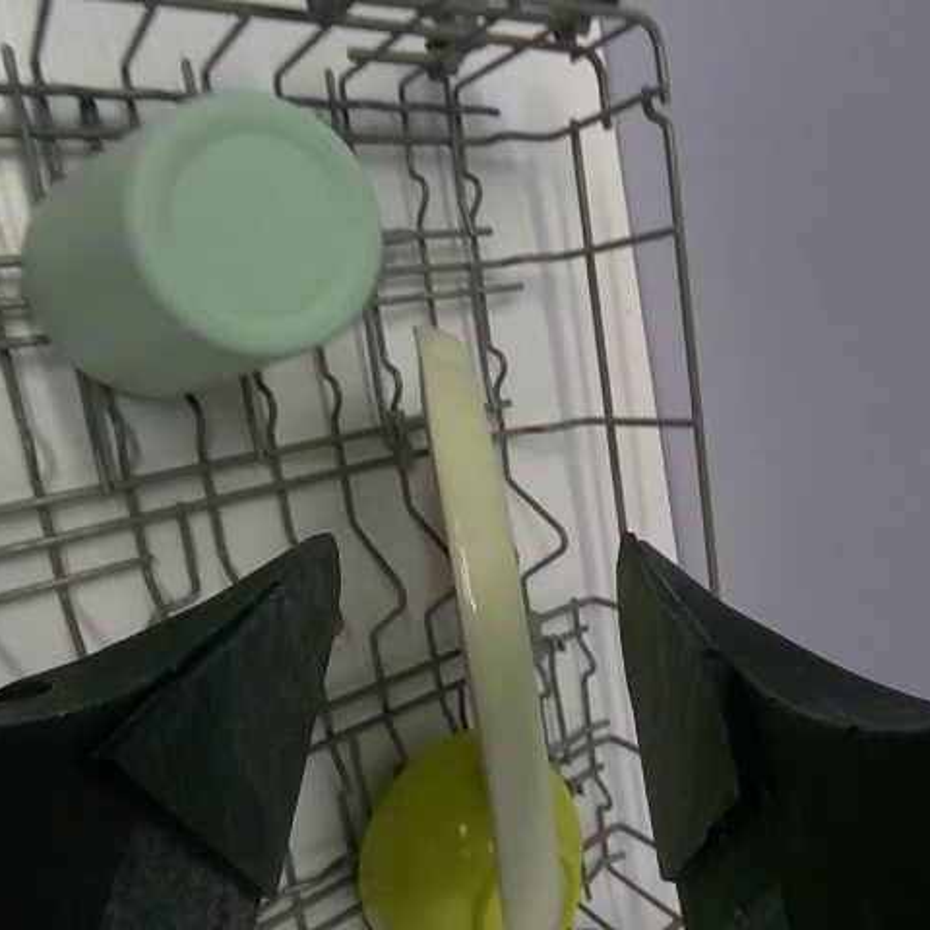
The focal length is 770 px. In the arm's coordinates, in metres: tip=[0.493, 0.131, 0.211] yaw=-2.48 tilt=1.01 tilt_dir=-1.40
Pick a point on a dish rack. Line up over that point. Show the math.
Dish rack: pixel (49, 514)
Spot straight below the gripper: (205, 495)
Error right in the picture ~ -0.056 m
Error up in the picture ~ -0.005 m
Picture right, in the arm's axes = (cos(yaw), sin(yaw)) = (cos(-2.48), sin(-2.48)) = (-0.789, -0.614)
Picture up, in the arm's axes = (-sin(yaw), cos(yaw)) = (0.614, -0.789)
Move = error right * picture right + error up * picture up = -0.056 * (-0.789, -0.614) + (-0.005) * (0.614, -0.789) = (0.041, 0.038) m
Target = tip + move = (0.493, 0.131) + (0.041, 0.038) = (0.534, 0.169) m
Distance to move = sqrt(0.041**2 + 0.038**2) = 0.056 m
Lined up to begin with (within 0.02 m)? 0.056 >= 0.02, so no
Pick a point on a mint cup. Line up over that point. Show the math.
Mint cup: pixel (208, 250)
Spot straight below the gripper: (205, 495)
Error right in the picture ~ -0.035 m
Error up in the picture ~ 0.065 m
Picture right, in the arm's axes = (cos(yaw), sin(yaw)) = (cos(-2.48), sin(-2.48)) = (-0.789, -0.614)
Picture up, in the arm's axes = (-sin(yaw), cos(yaw)) = (0.614, -0.789)
Move = error right * picture right + error up * picture up = -0.035 * (-0.789, -0.614) + 0.065 * (0.614, -0.789) = (0.068, -0.030) m
Target = tip + move = (0.493, 0.131) + (0.068, -0.030) = (0.561, 0.101) m
Distance to move = sqrt(0.068**2 + (-0.030)**2) = 0.074 m
Lined up to begin with (within 0.02 m)? 0.074 >= 0.02, so no
